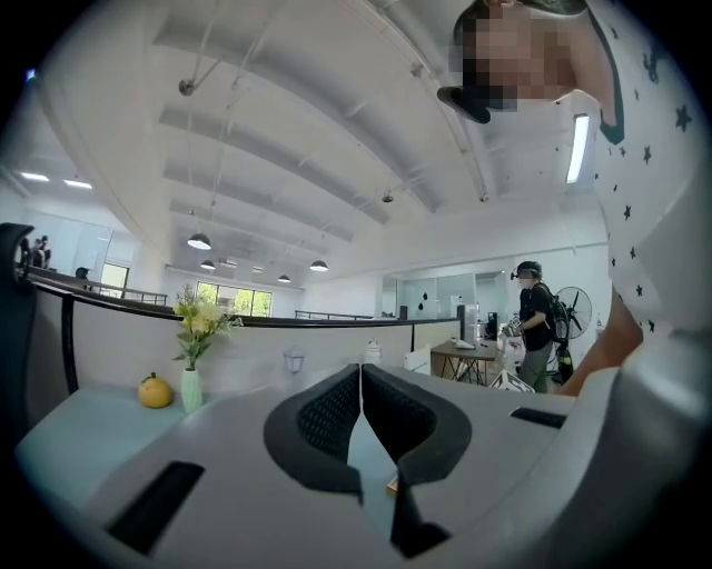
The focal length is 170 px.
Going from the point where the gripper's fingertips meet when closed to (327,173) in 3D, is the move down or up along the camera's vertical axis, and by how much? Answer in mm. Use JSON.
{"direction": "up", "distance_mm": 2353}

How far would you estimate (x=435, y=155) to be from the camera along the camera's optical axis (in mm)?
2325

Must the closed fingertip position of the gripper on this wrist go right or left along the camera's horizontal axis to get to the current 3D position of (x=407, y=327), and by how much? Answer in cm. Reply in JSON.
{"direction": "right", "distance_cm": 38.2}

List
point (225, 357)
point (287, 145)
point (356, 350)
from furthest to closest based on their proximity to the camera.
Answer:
point (287, 145)
point (356, 350)
point (225, 357)

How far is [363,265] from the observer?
17.583 feet

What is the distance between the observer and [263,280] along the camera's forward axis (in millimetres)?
5558

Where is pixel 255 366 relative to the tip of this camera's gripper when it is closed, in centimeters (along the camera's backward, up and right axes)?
(-39.6, -24.6, -37.4)

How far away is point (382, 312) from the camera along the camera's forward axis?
5.038 m

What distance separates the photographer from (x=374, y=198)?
353.0 cm

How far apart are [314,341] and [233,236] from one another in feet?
19.640

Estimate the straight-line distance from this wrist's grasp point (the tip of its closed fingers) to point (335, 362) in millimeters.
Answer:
734

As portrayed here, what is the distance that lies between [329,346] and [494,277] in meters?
5.135

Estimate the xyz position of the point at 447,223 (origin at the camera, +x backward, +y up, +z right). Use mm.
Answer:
(-3704, 1461, 2224)

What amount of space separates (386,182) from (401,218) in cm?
146.8

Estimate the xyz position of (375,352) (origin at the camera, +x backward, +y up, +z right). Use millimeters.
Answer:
(-747, -331, 83)

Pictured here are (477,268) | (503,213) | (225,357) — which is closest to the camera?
(225,357)

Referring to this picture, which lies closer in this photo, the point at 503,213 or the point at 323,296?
the point at 503,213

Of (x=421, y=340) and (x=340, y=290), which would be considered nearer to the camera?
(x=421, y=340)

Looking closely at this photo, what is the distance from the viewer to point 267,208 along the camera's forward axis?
375.8 cm

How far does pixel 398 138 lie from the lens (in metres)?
2.135

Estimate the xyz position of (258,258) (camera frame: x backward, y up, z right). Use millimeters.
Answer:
(-5683, 921, -3713)

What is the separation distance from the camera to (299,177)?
2.888m

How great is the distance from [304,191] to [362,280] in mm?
3077

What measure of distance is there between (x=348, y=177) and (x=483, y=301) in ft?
15.758

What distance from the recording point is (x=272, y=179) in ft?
10.075

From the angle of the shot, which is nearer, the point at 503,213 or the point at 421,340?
the point at 421,340

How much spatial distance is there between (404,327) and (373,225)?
4335 millimetres
